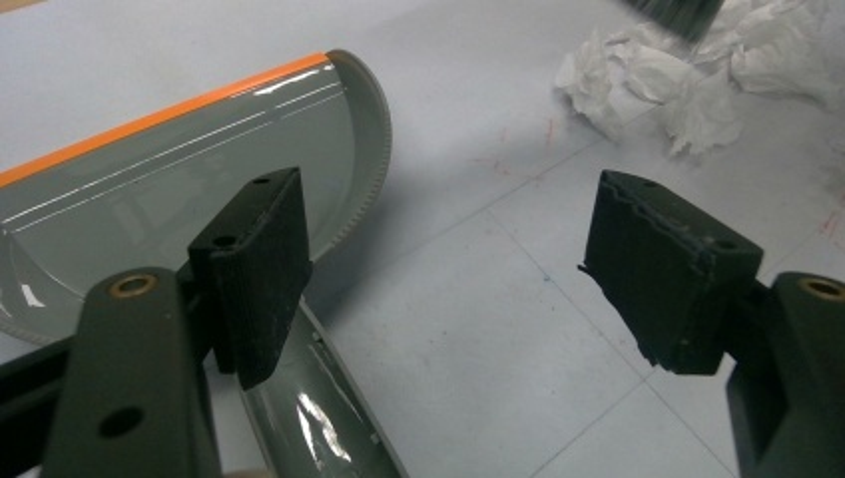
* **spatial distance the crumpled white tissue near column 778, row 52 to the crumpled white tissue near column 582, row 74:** 11 centimeters
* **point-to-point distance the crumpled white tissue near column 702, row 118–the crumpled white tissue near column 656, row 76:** 3 centimeters
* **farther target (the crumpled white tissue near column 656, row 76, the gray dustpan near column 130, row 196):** the crumpled white tissue
